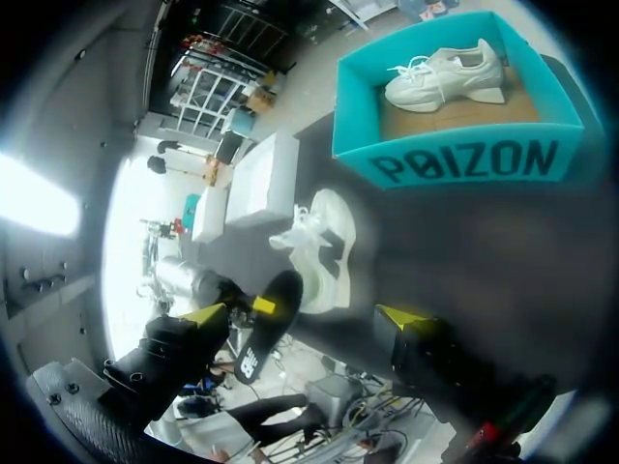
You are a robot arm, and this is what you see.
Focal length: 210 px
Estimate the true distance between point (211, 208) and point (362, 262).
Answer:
~107.5 cm
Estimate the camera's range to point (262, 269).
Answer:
Depth: 75.6 cm.
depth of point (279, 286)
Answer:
Estimated at 41.3 cm.
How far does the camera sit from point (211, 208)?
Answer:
Point (211, 208) sits about 120.0 cm away.
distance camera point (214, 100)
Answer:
Around 328.0 cm.
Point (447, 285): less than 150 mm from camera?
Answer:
No
